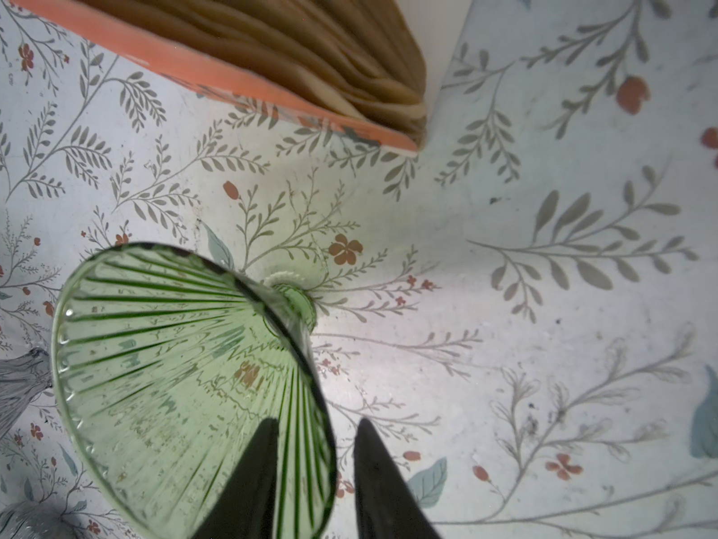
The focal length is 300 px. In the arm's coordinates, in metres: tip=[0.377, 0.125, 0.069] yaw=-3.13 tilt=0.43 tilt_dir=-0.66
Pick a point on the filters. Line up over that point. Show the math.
Filters: pixel (321, 50)
Spot straight below the gripper: (313, 435)
Gap right in the picture ≈ 0.005 m
Gap up in the picture ≈ 0.099 m
Picture right, in the arm's axes = (cos(yaw), sin(yaw)) = (cos(-3.13), sin(-3.13)) = (-1.000, -0.012)
Picture up, in the arm's axes = (-sin(yaw), cos(yaw)) = (0.012, -1.000)
Move = gap right × picture right + gap up × picture up = 0.005 × (-1.000, -0.012) + 0.099 × (0.012, -1.000) = (-0.004, -0.099) m
Target = tip + move = (0.377, 0.125) + (-0.004, -0.099) = (0.373, 0.026) m
Length of the move = √((-0.004)² + (-0.099)²) = 0.099 m
Lined up before the move (within 0.02 m)? 0.099 ≥ 0.02, so no
